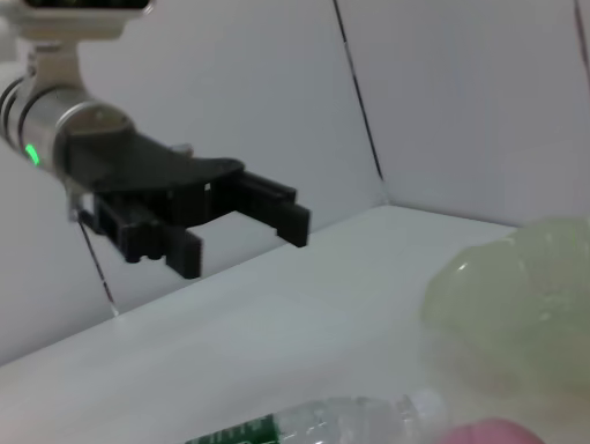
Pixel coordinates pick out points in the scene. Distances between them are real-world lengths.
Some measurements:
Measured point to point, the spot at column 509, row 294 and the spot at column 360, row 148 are 0.443 m apart.
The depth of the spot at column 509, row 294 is 0.549 m.
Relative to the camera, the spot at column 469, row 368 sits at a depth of 0.510 m.
